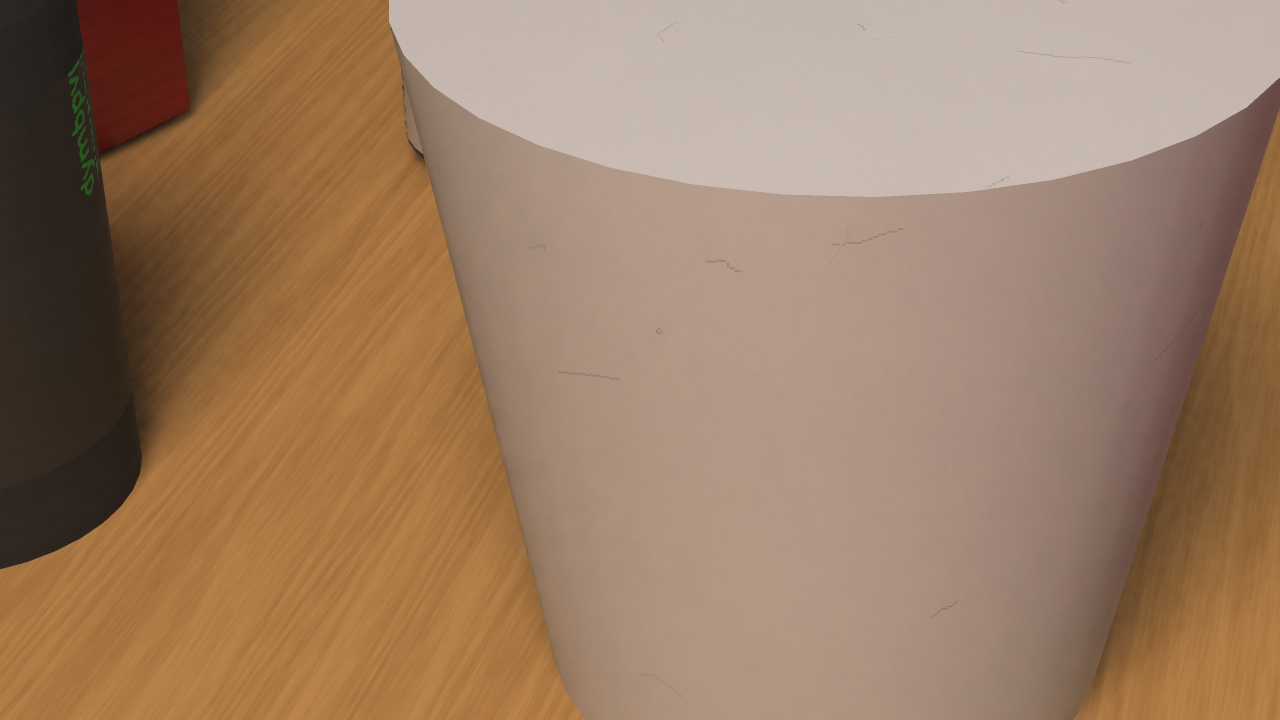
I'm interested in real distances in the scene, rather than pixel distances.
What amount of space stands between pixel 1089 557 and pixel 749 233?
8.1 cm

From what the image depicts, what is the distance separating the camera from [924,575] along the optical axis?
324 millimetres

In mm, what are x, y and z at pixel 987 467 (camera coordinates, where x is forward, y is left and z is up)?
(314, -43, -13)

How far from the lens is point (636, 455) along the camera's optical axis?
32.0 centimetres

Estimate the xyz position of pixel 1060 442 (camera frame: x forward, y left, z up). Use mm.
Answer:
(317, -53, -10)

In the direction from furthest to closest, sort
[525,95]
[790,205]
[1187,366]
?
1. [1187,366]
2. [525,95]
3. [790,205]

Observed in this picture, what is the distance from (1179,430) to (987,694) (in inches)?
4.19

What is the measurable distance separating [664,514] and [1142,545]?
4.48 inches

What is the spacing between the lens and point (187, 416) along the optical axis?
44.4 cm

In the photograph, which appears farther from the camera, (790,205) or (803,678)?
(803,678)

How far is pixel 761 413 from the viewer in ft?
1.007

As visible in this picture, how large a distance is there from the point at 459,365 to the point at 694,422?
15.1cm

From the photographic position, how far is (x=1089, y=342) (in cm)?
30.7

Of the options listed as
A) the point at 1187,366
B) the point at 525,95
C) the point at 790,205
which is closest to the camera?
the point at 790,205

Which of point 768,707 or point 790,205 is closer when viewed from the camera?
point 790,205

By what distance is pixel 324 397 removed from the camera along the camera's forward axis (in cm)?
44.9

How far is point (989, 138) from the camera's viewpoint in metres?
0.295

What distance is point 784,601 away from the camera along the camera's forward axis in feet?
1.074

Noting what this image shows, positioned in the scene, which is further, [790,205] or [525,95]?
[525,95]

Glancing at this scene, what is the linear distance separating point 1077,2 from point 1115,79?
0.023 meters

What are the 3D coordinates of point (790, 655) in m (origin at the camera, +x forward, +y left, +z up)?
(0.334, -0.020, -0.039)

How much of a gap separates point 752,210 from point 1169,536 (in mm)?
150

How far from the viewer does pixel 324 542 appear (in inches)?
16.21
